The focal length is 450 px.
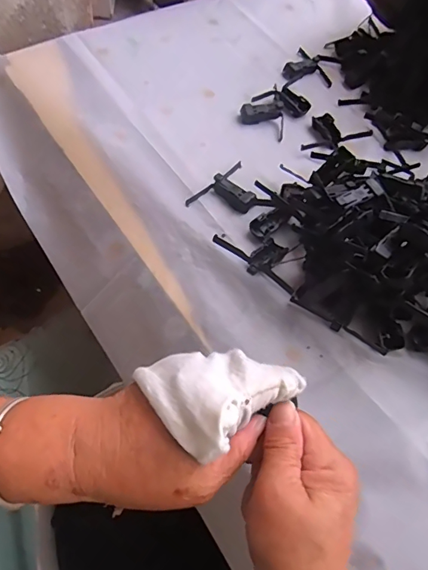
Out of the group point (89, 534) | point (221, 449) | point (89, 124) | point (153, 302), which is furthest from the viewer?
point (89, 534)

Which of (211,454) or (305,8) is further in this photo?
(305,8)

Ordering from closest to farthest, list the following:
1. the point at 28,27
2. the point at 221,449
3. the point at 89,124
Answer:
the point at 221,449
the point at 89,124
the point at 28,27

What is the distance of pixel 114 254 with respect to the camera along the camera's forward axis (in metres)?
0.423

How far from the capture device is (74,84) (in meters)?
0.523

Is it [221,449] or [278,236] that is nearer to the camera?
[221,449]

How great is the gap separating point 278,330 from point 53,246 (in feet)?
0.793

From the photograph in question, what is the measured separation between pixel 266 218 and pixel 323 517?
0.267 metres

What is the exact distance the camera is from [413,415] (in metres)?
0.341

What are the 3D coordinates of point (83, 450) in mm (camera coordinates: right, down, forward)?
(-68, 86, 234)

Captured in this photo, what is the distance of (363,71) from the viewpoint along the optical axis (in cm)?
57.8

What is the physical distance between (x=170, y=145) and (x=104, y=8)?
13.64 inches

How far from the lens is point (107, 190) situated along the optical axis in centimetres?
44.2

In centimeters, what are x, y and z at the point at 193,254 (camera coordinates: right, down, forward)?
(-1.8, -2.7, 39.9)

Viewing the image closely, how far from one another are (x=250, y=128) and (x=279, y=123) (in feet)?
0.115

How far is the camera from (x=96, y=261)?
430 millimetres

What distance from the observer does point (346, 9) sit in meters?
0.679

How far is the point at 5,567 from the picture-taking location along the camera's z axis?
42.3 centimetres

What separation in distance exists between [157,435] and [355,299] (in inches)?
8.24

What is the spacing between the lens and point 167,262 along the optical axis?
40.0cm

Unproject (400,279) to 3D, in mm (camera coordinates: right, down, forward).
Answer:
(134, -4, 325)

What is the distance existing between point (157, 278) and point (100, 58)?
33.8 cm

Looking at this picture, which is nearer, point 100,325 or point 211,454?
point 211,454
